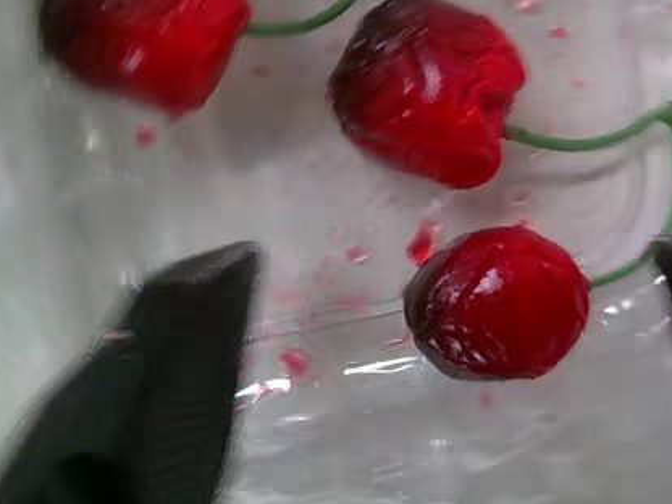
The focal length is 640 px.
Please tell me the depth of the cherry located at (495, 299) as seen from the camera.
~3.9 in.

